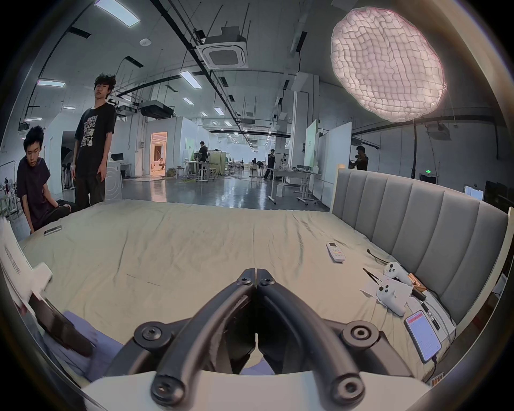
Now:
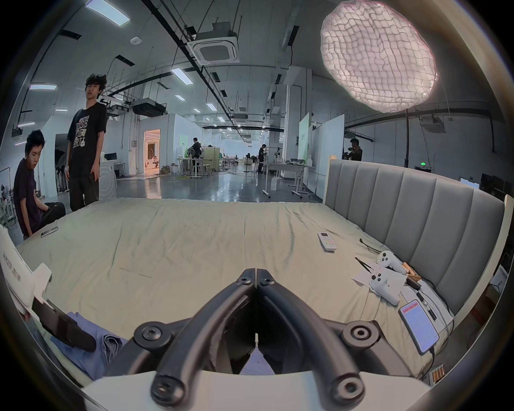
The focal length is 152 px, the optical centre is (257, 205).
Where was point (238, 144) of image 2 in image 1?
[244, 149]
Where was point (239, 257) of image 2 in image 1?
[248, 266]
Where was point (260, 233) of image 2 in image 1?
[269, 242]
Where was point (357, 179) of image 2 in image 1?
[365, 189]
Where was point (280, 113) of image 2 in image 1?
[287, 119]
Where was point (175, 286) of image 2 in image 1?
[184, 295]
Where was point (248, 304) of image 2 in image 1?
on the gripper
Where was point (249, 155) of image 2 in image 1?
[255, 160]
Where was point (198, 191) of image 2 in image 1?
[203, 195]
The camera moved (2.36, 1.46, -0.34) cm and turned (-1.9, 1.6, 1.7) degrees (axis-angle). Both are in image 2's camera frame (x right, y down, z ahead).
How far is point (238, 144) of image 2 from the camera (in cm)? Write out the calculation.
Same point in image 1: (244, 149)
Lens distortion: small
Corrected for the turn = (244, 149) rotated by (1.9, -1.6, -1.7) degrees = (238, 144)
Disparity in x = 238 - 238 = 0 px, too small to triangulate
Depth by eye ≈ 670.1 cm
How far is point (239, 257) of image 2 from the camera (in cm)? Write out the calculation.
Same point in image 1: (248, 266)
Lens distortion: small
Corrected for the turn = (248, 266) rotated by (1.9, -1.6, -1.7) degrees = (246, 261)
Disparity in x = 246 - 239 = 7 px, too small to triangulate
Depth by eye ≈ 46.9 cm
